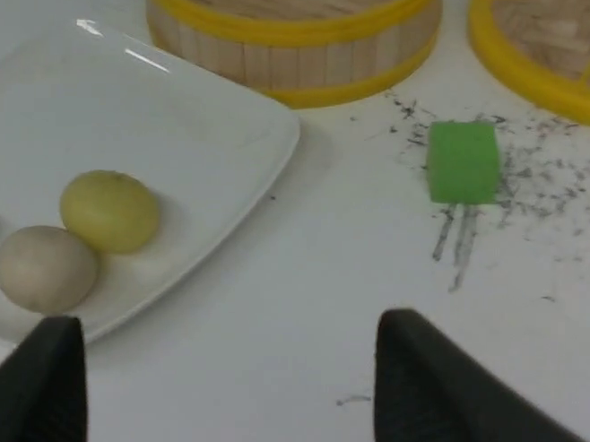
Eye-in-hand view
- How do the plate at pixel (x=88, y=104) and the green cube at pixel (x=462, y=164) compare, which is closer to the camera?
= green cube
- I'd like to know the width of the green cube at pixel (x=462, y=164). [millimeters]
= 39
